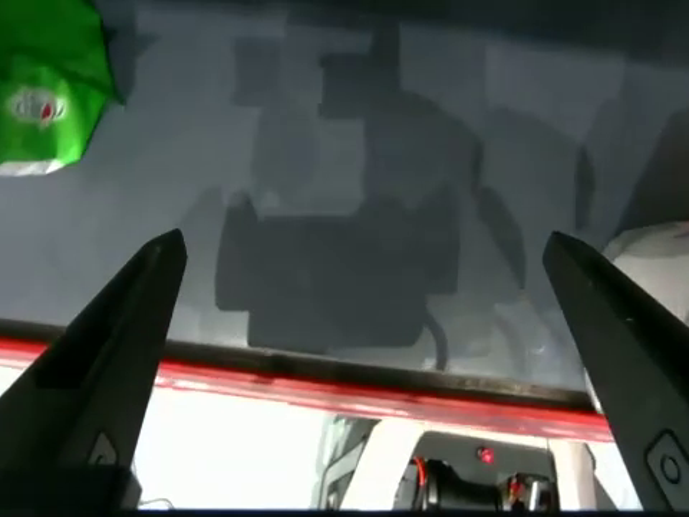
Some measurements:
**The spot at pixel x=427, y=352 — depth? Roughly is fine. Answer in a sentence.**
I'd say 0.18 m.

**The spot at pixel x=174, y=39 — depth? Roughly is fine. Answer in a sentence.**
I'd say 0.19 m.

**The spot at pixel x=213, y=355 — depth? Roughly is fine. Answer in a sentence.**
I'd say 0.18 m.

